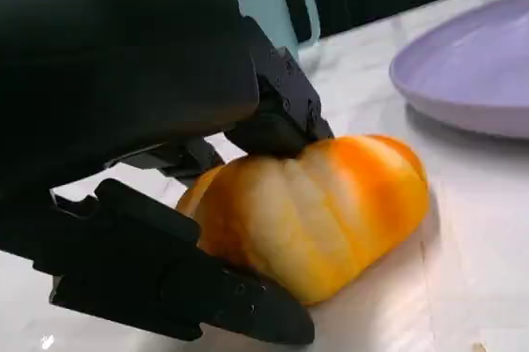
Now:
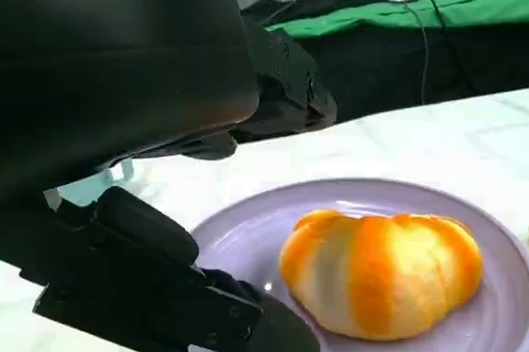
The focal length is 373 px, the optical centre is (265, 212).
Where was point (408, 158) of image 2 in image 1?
out of view
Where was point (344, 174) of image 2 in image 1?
out of view
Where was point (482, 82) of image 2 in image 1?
out of view
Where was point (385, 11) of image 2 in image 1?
out of view
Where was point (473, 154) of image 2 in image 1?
out of view
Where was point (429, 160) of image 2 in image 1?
out of view
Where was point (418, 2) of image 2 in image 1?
out of view
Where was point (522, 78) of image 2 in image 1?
out of view
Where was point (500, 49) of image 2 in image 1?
out of view
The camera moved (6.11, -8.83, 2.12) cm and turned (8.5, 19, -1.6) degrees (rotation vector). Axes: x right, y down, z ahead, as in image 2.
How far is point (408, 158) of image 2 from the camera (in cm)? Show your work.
Same point in image 1: out of view, so can't triangulate
Depth by eye ≈ 36.3 cm
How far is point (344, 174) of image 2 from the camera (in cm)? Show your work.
Same point in image 1: out of view, so can't triangulate
Depth by eye ≈ 35.8 cm
